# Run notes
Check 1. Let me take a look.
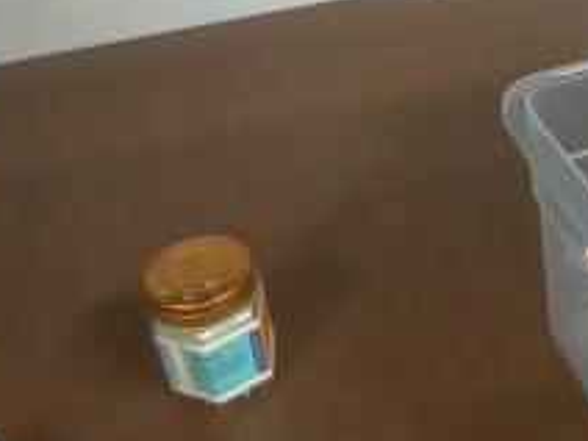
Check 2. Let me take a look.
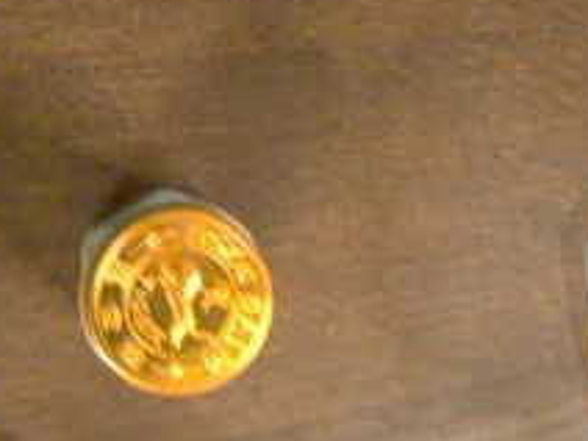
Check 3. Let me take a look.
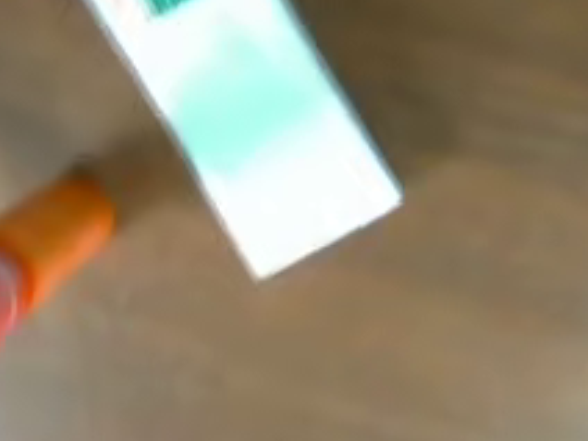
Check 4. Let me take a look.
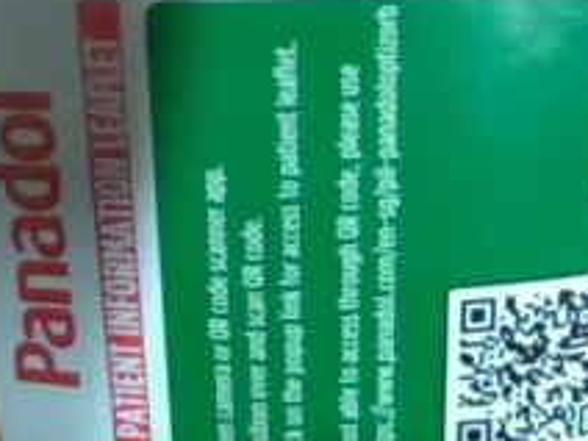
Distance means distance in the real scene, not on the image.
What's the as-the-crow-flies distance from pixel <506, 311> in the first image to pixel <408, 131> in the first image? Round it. 14 centimeters
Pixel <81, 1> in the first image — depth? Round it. 61 centimeters
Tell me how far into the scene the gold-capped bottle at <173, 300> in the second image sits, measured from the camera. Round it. 19 centimeters
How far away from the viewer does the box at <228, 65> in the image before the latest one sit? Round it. 27 centimeters
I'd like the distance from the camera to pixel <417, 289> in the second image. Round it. 26 centimeters
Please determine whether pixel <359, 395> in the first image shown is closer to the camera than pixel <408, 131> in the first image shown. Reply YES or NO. YES
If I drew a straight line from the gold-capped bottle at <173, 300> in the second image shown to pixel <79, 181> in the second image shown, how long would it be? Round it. 6 centimeters
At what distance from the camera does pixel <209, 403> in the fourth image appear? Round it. 7 centimeters
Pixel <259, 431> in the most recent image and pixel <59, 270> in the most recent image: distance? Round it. 2 centimeters
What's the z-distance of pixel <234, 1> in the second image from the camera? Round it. 24 centimeters
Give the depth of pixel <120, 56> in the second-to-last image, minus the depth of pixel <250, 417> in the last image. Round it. 23 centimeters
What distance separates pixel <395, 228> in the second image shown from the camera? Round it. 26 centimeters
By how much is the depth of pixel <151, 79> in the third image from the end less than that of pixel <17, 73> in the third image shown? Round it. 7 centimeters
